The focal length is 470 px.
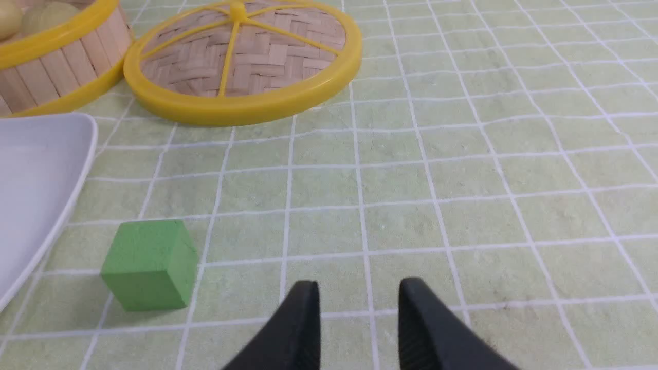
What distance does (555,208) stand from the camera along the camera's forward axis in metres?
0.286

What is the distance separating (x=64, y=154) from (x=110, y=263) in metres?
0.148

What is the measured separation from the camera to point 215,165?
336 millimetres

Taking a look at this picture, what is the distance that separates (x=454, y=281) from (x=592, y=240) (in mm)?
86

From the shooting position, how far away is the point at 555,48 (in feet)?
1.411

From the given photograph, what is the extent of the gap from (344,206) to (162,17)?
0.374 meters

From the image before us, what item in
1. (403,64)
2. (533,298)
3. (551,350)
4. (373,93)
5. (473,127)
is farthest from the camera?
(403,64)

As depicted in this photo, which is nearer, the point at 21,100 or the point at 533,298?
the point at 533,298

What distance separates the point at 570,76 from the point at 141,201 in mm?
353

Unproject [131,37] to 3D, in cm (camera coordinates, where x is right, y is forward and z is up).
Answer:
(-20.3, 45.8, 15.3)

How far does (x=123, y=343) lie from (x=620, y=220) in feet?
0.931

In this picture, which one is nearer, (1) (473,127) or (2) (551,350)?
(2) (551,350)

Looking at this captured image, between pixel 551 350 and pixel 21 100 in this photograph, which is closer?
pixel 551 350

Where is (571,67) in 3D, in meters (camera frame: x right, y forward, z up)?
(0.201, 0.405, 0.110)

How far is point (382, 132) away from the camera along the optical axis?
13.87 inches

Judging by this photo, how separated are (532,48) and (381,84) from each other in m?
0.150

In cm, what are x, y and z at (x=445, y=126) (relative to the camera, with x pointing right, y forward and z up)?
(8.1, 35.4, 5.1)

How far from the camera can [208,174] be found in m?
0.328

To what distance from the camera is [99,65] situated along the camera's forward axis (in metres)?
0.409

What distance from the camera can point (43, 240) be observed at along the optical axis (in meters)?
0.285

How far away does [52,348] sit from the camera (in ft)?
0.775

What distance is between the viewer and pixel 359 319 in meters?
0.238

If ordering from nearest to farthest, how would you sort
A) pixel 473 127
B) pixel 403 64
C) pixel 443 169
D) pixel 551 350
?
pixel 551 350 → pixel 443 169 → pixel 473 127 → pixel 403 64
